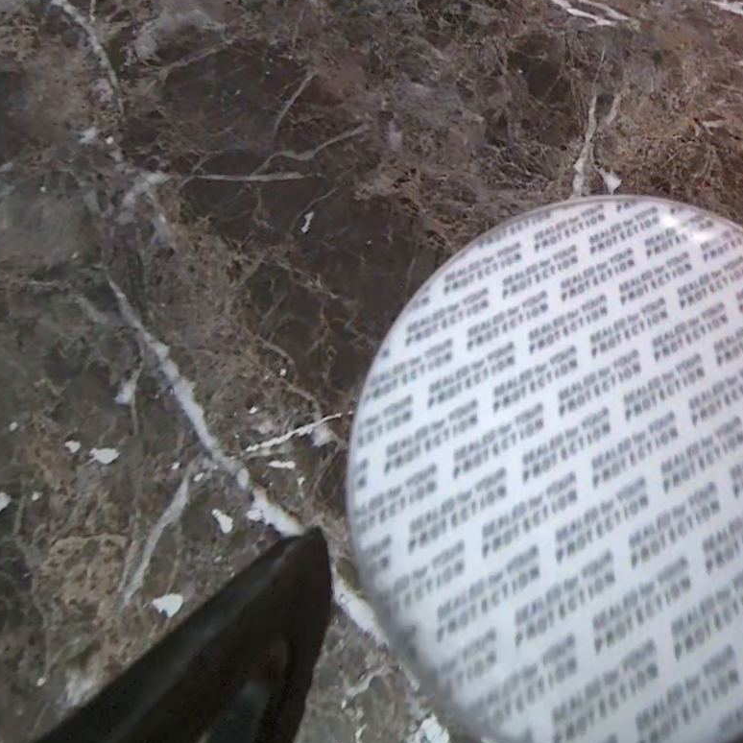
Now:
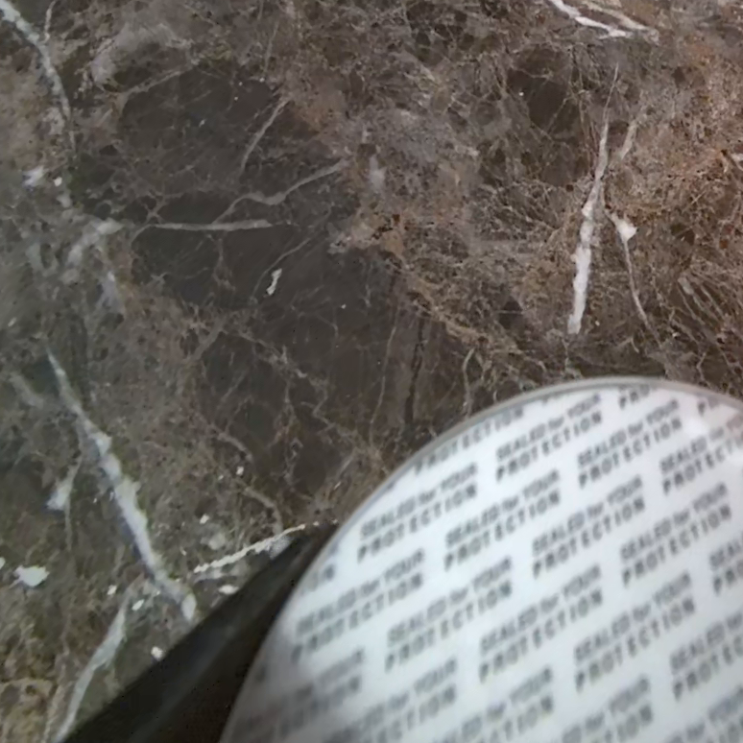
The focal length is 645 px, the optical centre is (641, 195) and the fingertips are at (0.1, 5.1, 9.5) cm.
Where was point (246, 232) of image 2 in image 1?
[281, 182]
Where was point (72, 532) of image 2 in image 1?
[138, 421]
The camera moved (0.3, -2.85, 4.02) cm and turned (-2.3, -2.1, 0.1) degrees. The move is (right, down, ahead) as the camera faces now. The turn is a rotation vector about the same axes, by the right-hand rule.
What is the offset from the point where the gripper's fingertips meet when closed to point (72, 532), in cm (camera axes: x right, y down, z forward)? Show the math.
Match in image 1: (138, 421)
Lens distortion: small
Without the rotation = (138, 421) rotated by (2.3, 2.1, -0.1) degrees = (181, 388)
Disparity in y = 388 - 532 = -144 px
Pixels from centre = 388 - 195 = 193 px
Depth = (focal length * move down - pixels from centre * move ahead) / disparity = (645 * (-2.85) - 193 * 4.02) / (-144) = (-1838.25 - 775.86) / (-144) = -2614.11 / (-144) = 18.2 cm
Right of the camera ≈ -16.1 cm
Down from the camera ≈ 8.9 cm
From the fingertips = (right, down, depth) - fingertips = (-16.1, 8.9, 18.2) - (0.1, 5.1, 9.5) = (-16.2, 3.8, 8.7) cm
Is that point where the fingertips would close? no
